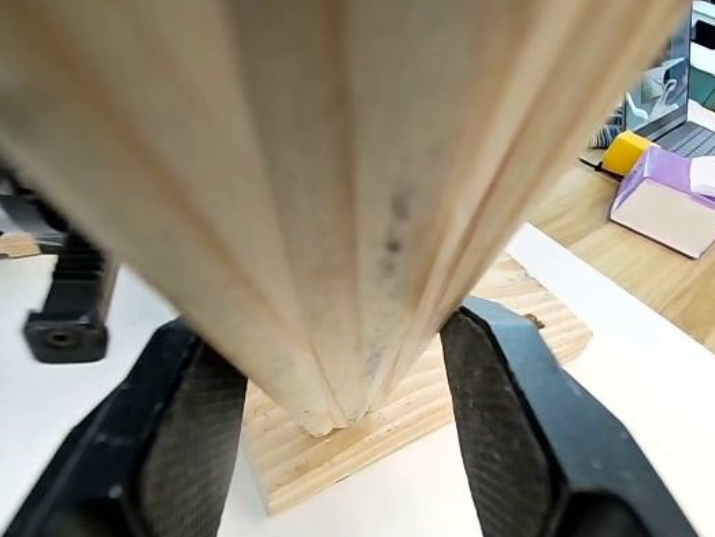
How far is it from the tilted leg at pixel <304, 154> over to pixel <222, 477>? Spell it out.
Six centimetres
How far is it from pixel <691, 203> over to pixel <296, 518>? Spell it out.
Forty-five centimetres
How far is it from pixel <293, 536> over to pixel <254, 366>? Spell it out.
Fourteen centimetres
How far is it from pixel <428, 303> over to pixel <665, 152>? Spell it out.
Fifty-three centimetres
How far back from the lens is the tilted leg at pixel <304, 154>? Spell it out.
Four centimetres
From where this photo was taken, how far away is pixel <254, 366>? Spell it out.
Eight centimetres
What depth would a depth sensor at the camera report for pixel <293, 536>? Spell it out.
Eighteen centimetres
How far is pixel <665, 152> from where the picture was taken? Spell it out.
Forty-eight centimetres
